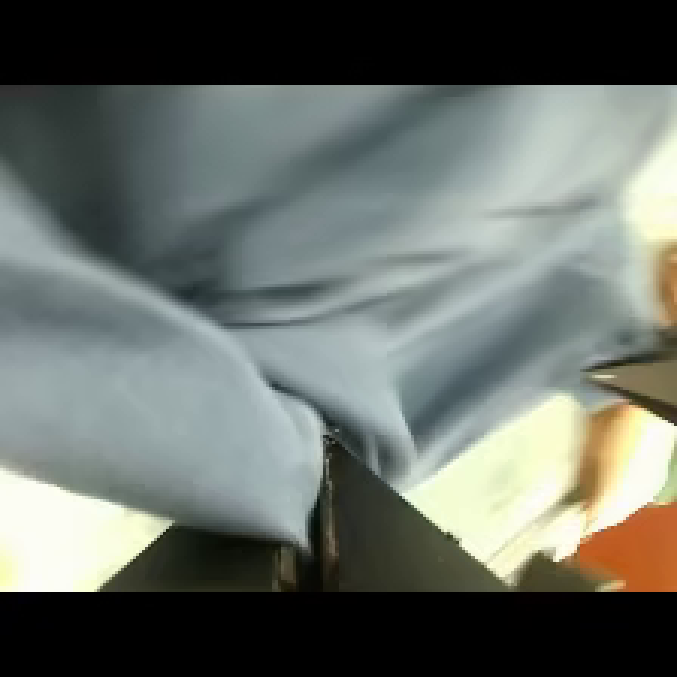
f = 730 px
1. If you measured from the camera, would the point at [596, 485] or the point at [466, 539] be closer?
point at [466, 539]
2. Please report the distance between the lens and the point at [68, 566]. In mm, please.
237
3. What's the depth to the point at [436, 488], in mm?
468
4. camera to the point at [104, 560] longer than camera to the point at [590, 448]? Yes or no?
no
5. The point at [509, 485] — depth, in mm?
595
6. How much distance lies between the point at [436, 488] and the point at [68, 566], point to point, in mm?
281
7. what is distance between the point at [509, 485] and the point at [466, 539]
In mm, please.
69
